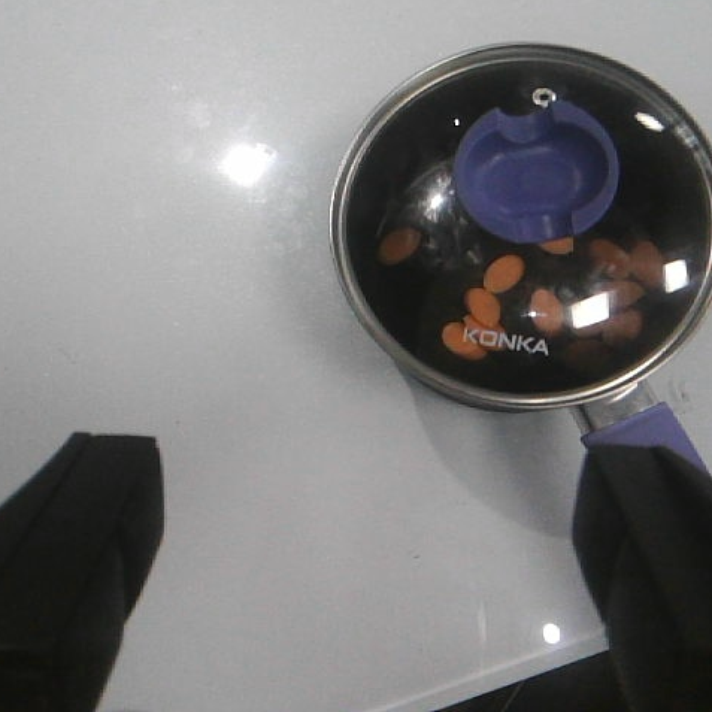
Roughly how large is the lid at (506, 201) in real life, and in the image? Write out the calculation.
True span ≈ 16.8 cm
Endpoints: (396, 91), (664, 358)
Span in pixels = √((664 − 396)² + (358 − 91)²) = 378 px
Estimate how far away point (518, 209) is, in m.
0.275
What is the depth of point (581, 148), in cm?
27.8
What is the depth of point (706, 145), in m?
0.321
